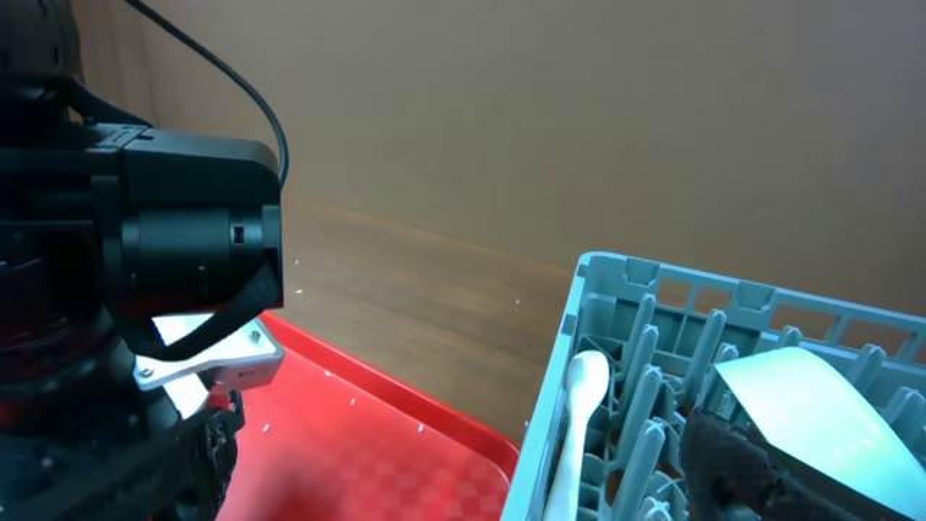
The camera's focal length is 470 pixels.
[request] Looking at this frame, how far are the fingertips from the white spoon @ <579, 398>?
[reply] 23.4 cm away.
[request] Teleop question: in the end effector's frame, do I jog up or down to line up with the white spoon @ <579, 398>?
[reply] Move down.
